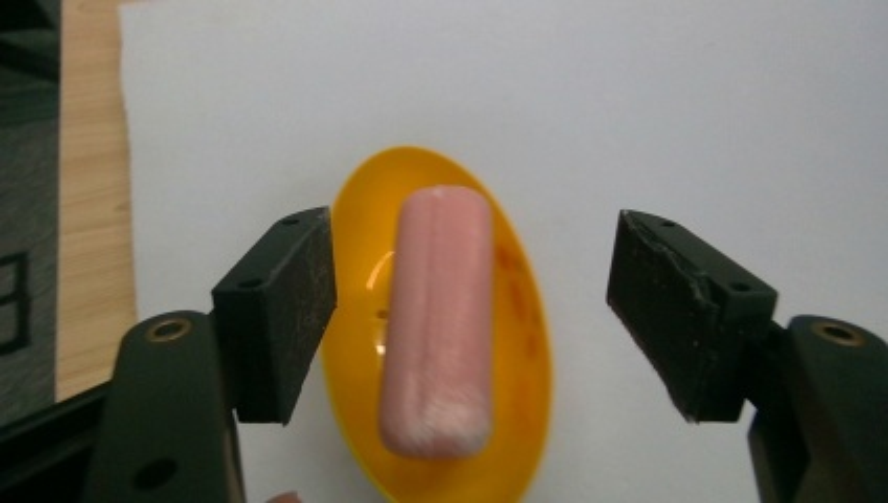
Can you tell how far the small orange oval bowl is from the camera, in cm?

Around 16 centimeters

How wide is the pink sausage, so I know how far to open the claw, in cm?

Around 3 centimeters

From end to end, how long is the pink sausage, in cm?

Around 7 centimeters

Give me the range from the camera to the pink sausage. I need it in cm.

Around 11 centimeters

